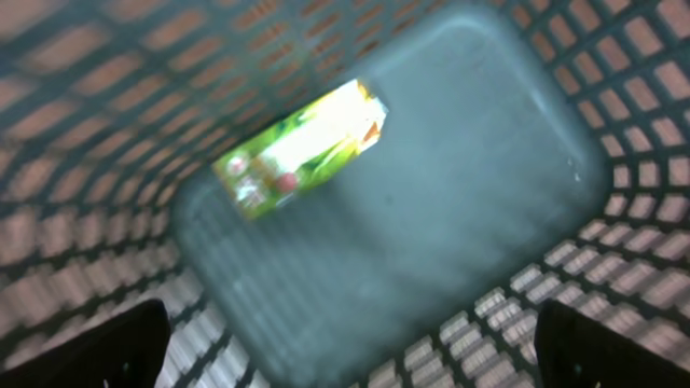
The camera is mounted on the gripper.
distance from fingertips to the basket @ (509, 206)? 26.4 centimetres
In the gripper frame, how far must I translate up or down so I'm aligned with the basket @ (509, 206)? down: 7.5 centimetres
